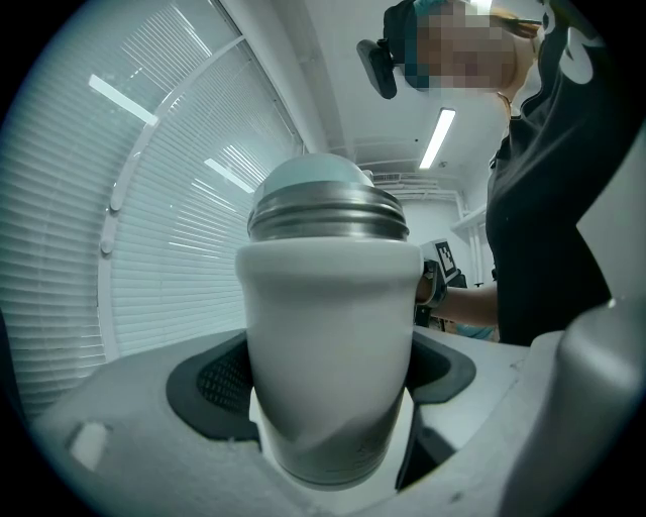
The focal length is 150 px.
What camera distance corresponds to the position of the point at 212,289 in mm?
487

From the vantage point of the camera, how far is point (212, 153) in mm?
451

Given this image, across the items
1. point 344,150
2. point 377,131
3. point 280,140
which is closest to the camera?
point 280,140

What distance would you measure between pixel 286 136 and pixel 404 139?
7.665ft

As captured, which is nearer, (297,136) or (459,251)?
(297,136)

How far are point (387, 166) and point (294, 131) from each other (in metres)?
2.490

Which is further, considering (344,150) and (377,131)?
(344,150)

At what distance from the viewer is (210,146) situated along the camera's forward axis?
1.427 ft

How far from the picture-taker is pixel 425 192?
272.3cm

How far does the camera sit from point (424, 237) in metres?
3.021

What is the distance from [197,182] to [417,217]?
12.354 ft

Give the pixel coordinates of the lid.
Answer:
[312, 176]

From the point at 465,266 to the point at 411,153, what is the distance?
8.971 ft

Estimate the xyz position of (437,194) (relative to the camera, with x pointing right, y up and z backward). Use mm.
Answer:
(2441, 1377, -2716)

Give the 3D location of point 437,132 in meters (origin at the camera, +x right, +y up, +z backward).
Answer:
(1.460, 1.622, -1.361)

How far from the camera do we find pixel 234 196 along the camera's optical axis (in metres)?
0.599

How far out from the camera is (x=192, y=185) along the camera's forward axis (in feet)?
1.293

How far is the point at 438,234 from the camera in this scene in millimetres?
2959

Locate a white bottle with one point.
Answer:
[328, 342]
